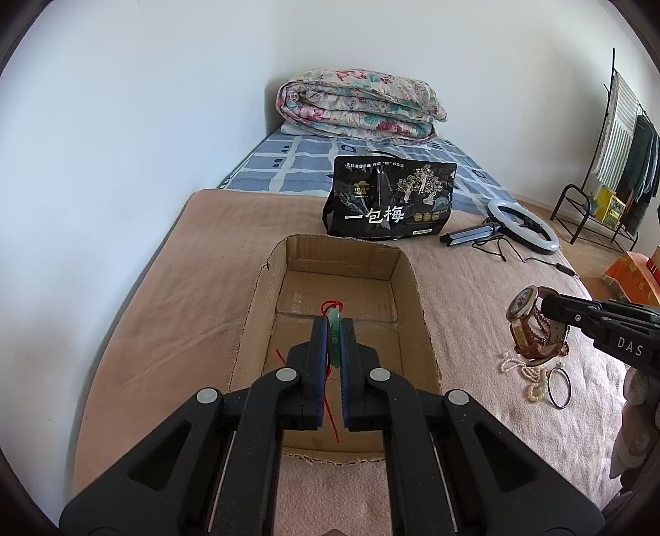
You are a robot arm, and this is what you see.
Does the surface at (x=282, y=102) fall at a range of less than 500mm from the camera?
no
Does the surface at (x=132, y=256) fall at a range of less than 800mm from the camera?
yes
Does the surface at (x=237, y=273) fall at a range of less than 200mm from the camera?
no
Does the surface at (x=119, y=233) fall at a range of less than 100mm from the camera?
no
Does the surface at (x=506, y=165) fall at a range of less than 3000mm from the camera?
yes
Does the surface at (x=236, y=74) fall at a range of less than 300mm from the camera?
no
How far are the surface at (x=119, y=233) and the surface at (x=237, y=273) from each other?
Close to 200mm.
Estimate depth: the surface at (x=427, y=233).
468mm.
